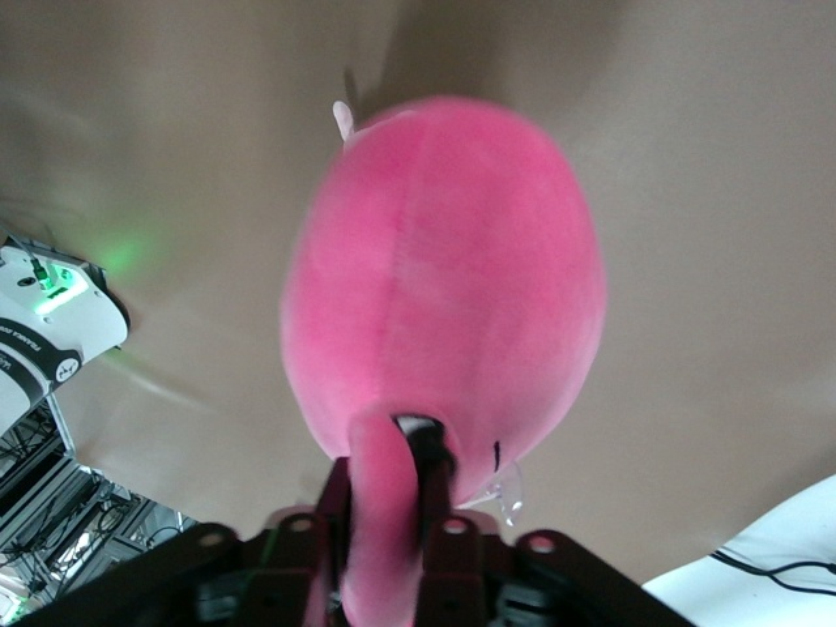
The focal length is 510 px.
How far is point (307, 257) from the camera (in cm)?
20.0
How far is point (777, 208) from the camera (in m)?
0.410
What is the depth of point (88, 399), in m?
1.056
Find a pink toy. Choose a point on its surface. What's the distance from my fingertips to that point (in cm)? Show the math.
Where the fingertips would meet: pixel (390, 510), depth ≈ 16.4 cm
Pink toy: pixel (446, 297), depth ≈ 17.7 cm
Ahead = object depth - fingertip depth = 17.7 - 16.4 = 1.3 cm
Right of the fingertips ≈ 1.9 cm
Down from the fingertips ≈ -7.0 cm
Straight-line distance = sqrt(ahead^2 + right^2 + down^2) = sqrt(1.3^2 + 1.9^2 + (-7.0)^2) = 7.4 cm
